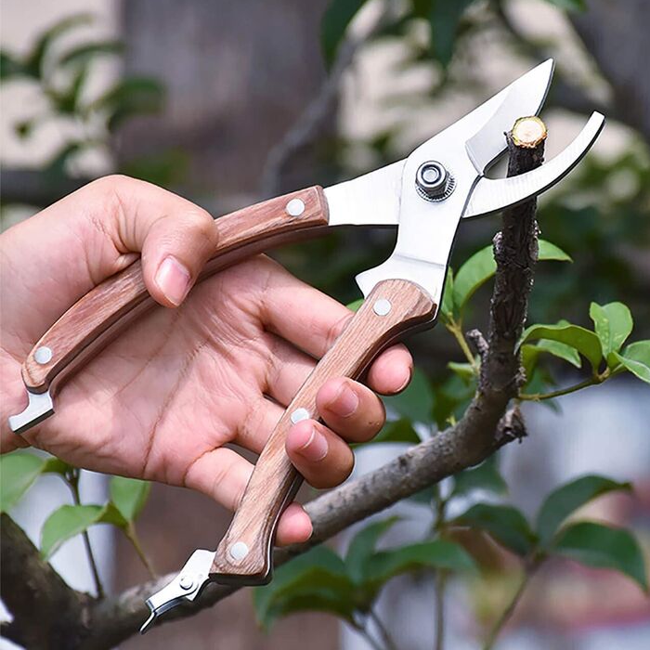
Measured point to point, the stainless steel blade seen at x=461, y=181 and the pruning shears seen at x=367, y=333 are 5.4 cm apart.
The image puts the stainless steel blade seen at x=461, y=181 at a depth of 53.6 cm.
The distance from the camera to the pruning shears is 52.4 cm.
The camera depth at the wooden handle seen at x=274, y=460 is 51.2 cm.
